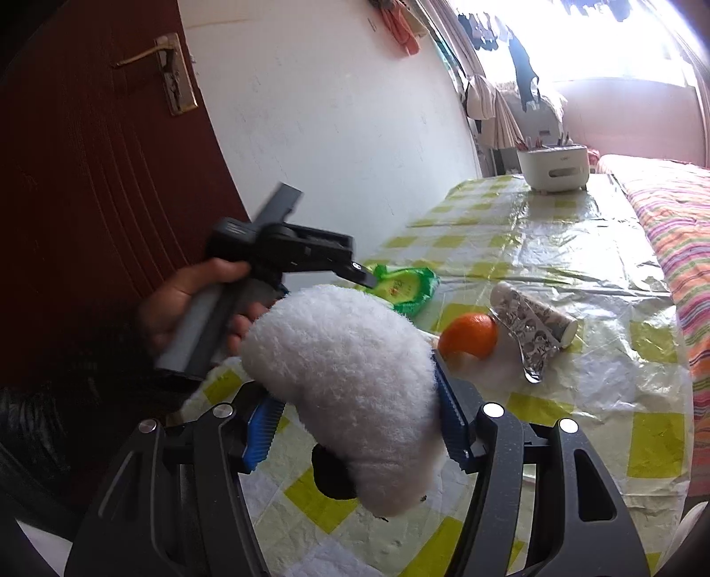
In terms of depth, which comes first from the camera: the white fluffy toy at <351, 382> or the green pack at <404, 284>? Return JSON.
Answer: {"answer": "white fluffy toy"}
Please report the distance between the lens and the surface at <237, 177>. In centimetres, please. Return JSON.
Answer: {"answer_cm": 55.2}
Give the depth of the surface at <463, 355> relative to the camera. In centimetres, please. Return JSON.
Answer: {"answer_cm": 24.3}
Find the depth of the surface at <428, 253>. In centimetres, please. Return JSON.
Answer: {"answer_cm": 48.1}
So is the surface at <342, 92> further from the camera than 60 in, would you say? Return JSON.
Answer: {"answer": false}
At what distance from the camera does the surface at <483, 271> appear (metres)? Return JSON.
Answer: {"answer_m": 0.363}
